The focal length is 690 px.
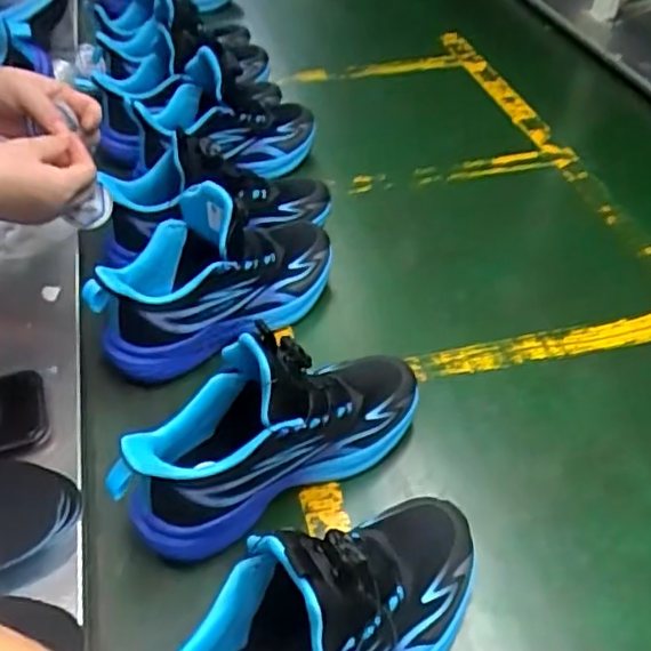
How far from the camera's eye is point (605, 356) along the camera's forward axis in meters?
0.658

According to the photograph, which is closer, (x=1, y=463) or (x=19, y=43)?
(x=1, y=463)

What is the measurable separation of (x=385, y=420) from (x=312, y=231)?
0.785 ft

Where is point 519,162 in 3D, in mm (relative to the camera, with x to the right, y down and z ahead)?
(254, -214, 905)

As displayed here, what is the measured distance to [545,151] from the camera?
0.929m

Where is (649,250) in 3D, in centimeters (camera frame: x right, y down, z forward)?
(36.3, -8.4, 77.3)

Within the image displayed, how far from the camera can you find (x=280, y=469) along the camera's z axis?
1.616 ft

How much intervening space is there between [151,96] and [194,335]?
1.280 ft

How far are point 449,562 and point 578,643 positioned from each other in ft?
0.353

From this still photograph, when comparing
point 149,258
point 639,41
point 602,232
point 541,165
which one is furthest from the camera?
point 639,41

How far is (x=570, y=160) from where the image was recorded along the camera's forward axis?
0.909 meters

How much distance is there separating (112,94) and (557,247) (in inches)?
22.08

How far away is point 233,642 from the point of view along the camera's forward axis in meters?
0.413

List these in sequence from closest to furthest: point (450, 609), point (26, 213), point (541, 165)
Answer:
point (450, 609) → point (26, 213) → point (541, 165)

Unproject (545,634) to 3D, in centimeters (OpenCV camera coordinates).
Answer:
(14.9, 20.9, 46.7)

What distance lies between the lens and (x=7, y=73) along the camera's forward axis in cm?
62.6

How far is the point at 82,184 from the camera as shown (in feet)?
1.851

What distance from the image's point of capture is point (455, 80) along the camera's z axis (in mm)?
1079

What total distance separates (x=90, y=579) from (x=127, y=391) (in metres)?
0.166

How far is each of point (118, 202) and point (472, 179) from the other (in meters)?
0.447

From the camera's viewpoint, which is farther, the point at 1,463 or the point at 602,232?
the point at 602,232

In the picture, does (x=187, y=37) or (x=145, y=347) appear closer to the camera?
(x=145, y=347)

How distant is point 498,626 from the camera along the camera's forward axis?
47.2 cm
